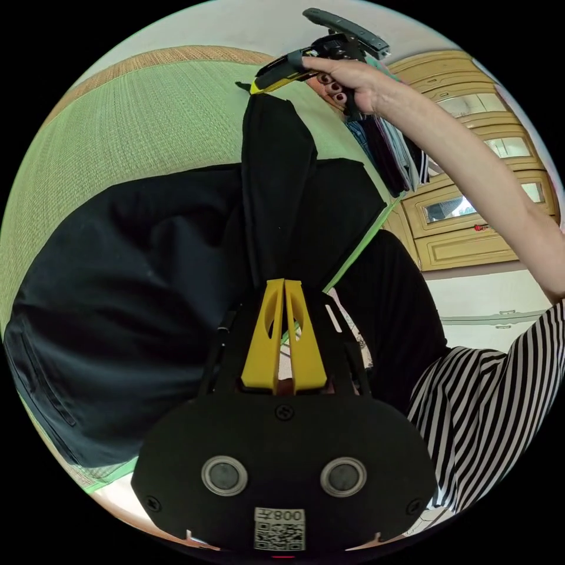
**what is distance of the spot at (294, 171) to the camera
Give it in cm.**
Roughly 24.7 centimeters from the viewpoint.

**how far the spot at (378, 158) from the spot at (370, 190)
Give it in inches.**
About 10.4 inches.

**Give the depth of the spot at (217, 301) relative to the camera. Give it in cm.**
17.5 centimeters.

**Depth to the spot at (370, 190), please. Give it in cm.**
44.7 centimeters.

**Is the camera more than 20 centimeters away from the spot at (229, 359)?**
no

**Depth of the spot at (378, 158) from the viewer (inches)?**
The depth is 20.0 inches.

